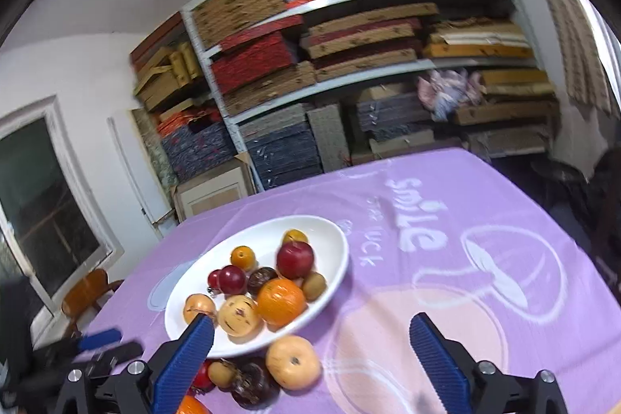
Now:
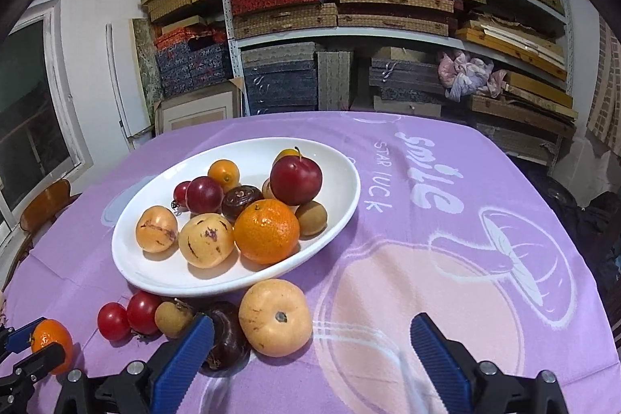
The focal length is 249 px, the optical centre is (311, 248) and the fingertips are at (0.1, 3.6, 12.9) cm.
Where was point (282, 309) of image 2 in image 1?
[295, 355]
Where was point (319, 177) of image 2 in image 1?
[311, 255]
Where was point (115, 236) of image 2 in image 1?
[167, 321]
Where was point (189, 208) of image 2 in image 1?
[222, 290]
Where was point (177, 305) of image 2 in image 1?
[223, 363]
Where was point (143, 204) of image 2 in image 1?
[184, 292]
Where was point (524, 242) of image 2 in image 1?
[507, 252]
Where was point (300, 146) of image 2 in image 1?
[299, 225]
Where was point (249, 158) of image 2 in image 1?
[262, 239]
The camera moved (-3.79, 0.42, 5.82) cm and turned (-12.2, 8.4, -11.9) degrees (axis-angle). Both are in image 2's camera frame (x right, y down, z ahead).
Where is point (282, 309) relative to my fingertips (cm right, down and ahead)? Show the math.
Match in image 1: (295, 355)
Lens distortion: too large to triangulate
Estimated depth ≈ 13.5 cm
Right of the camera = (x - centre x) × depth / focal length = (282 - 311) × 13.5 / 249 = -1.6 cm
Down from the camera = (y - centre y) × depth / focal length = (309 - 248) × 13.5 / 249 = 3.3 cm
Offset = (right, down, depth) - fingertips = (-1.6, 3.3, 13.5) - (0.1, 3.6, 12.9) = (-1.7, -0.3, 0.6) cm
Would closing now pinch that exact spot? maybe
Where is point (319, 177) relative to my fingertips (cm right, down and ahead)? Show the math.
Match in image 1: (311, 255)
Lens distortion: small
Without the rotation = (311, 255) rotated by (12.2, -8.4, 11.9) degrees = (278, 197)
Disparity in x = 278 - 319 = -41 px
Pixels from centre = 278 - 311 = -33 px
Depth = (focal length × move right - pixels from centre × move ahead) / disparity = (249 × (-3.79) - (-33) × 5.82) / (-41) = (-943.71 - (-192.06)) / (-41) = -751.65 / (-41) = 18.3 cm
Right of the camera = (x - centre x) × depth / focal length = (319 - 311) × 18.3 / 249 = 0.6 cm
Down from the camera = (y - centre y) × depth / focal length = (177 - 248) × 18.3 / 249 = -5.2 cm
Offset = (right, down, depth) - fingertips = (0.6, -5.2, 18.3) - (0.1, 3.6, 12.9) = (0.5, -8.8, 5.4) cm
Would closing now pinch that exact spot? no
